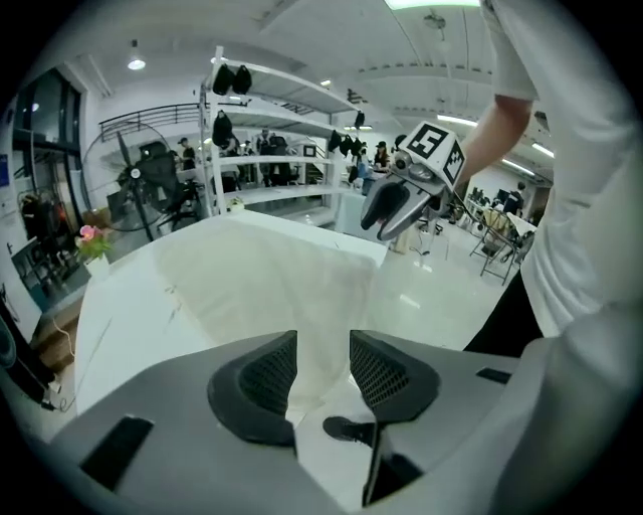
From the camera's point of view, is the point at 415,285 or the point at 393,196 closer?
the point at 393,196

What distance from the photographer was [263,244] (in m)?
0.391

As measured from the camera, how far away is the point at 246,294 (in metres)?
0.241

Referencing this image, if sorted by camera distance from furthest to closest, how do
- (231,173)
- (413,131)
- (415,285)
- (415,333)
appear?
(231,173) > (415,285) > (415,333) > (413,131)

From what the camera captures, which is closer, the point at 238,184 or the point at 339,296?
the point at 339,296

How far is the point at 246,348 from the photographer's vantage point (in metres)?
0.064

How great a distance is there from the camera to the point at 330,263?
0.332 m

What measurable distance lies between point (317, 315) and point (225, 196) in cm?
173.1

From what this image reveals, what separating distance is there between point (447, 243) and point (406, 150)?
10.214 ft

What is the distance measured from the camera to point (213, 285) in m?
0.251

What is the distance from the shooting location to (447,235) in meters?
2.714

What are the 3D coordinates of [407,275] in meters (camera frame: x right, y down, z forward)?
(0.961, 0.197, 1.584)

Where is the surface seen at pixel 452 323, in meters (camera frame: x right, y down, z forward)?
(1.157, 0.585, 1.044)

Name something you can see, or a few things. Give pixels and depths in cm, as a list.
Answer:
- towel (262, 271): 29.8 cm

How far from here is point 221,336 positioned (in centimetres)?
17.1

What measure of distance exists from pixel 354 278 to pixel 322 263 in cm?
7.8

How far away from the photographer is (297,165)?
2839 millimetres

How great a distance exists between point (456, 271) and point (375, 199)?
7.544 feet
